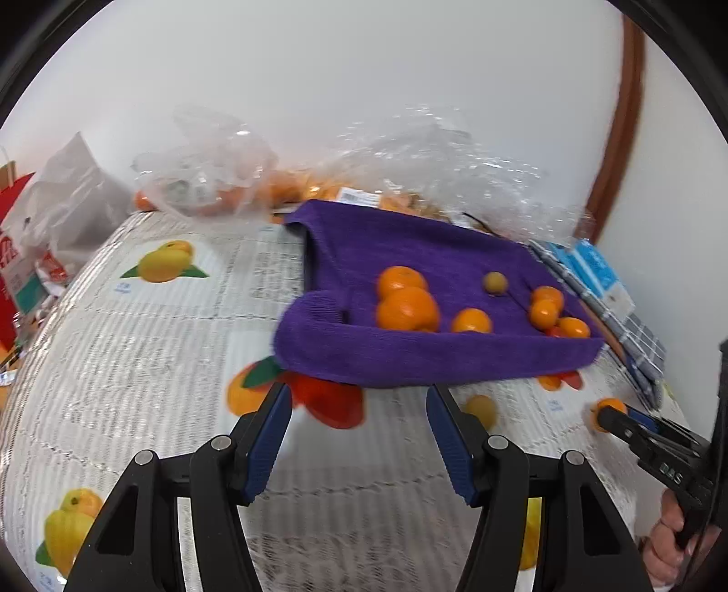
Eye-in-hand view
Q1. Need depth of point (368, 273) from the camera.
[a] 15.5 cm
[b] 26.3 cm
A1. b

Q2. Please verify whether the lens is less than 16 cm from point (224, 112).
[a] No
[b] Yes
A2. a

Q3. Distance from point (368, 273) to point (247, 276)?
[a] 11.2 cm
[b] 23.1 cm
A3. a

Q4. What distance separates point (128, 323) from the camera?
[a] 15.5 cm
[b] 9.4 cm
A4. a

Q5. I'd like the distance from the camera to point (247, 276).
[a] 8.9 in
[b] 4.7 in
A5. a

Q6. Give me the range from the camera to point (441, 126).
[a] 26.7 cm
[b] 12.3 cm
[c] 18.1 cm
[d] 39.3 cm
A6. d

